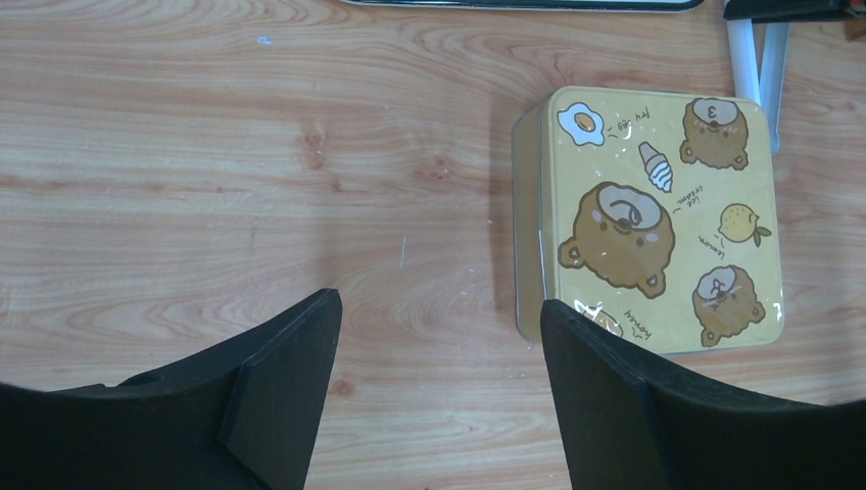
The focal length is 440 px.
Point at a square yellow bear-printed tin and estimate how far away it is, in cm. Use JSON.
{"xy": [647, 237], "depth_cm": 30.0}
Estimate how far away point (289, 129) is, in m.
0.305
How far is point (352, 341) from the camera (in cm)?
31.0
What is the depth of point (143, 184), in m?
0.281
